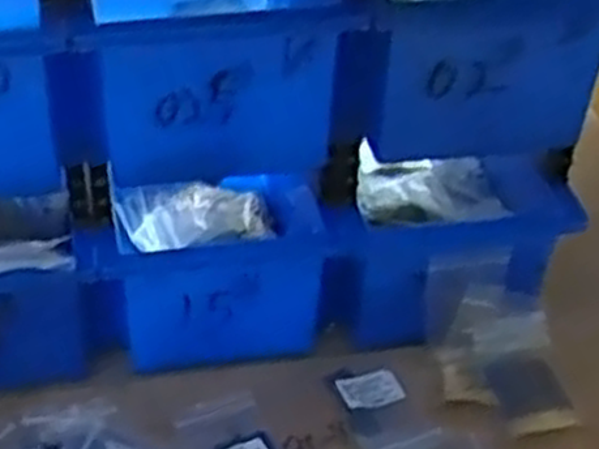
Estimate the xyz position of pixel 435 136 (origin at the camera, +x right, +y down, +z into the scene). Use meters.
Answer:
(0.058, -0.037, 0.456)

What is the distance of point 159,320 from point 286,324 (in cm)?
6.4

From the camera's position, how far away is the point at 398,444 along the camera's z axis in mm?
475

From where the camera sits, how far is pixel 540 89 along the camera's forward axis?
1.485 feet

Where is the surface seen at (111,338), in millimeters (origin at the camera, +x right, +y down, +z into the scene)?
(-92, 56, 495)

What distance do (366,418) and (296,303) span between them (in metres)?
0.064

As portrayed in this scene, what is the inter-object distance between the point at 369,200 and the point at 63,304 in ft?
0.554

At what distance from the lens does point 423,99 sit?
0.438 meters

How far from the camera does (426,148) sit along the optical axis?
459 mm

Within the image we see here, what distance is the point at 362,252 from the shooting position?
1.595 feet

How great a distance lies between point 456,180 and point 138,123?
0.704 ft

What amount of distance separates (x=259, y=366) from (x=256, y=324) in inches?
1.10

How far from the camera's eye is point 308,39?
0.408 m

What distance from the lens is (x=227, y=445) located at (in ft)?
1.532

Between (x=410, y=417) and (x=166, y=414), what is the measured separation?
0.384ft

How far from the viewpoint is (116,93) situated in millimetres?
406

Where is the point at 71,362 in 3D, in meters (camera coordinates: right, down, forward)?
(-0.112, 0.068, 0.493)

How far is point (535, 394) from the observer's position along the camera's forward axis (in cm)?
50.3
